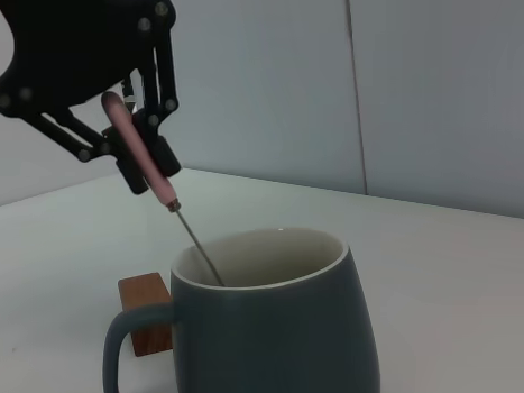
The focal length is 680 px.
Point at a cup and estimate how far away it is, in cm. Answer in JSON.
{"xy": [287, 374], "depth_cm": 27.9}
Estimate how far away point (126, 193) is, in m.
0.862
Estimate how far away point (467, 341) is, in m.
0.381
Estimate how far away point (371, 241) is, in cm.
55.6
